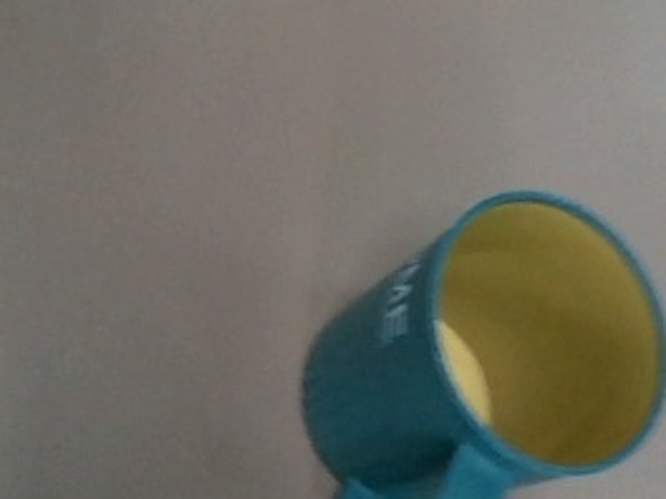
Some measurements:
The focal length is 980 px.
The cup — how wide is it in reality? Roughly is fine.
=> 6 cm
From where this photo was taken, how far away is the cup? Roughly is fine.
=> 29 cm
